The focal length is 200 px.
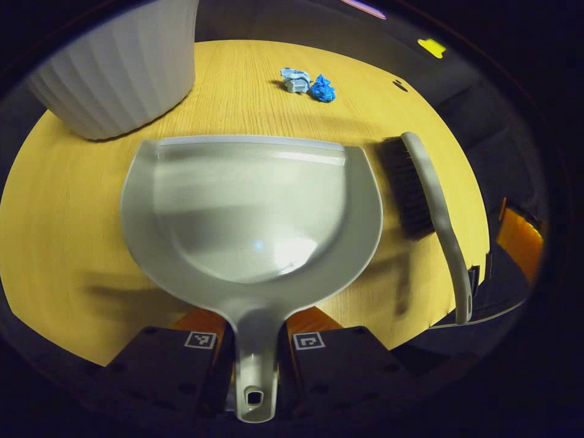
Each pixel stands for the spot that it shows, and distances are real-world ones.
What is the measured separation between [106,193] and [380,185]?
0.318m

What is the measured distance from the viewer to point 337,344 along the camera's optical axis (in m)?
0.067

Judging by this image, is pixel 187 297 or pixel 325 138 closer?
pixel 187 297

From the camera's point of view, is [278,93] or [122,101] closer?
[122,101]

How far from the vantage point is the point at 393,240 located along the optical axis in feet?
0.684

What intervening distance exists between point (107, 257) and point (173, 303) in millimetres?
88

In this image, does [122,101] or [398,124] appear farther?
[398,124]

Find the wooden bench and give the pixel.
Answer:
[61, 201]

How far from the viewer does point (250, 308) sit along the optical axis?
0.337 ft

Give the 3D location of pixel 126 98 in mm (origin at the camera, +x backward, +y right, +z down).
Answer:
(-94, -142, -132)

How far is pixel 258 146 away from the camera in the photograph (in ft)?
0.516

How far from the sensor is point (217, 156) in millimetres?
152

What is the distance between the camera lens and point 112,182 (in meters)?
0.138

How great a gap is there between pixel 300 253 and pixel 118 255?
174mm

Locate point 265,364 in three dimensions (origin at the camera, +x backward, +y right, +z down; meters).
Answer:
(-0.084, -0.010, 0.097)

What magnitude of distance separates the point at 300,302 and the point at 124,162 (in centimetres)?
23.0

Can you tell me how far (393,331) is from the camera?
18.9cm

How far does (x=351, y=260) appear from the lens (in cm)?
13.8
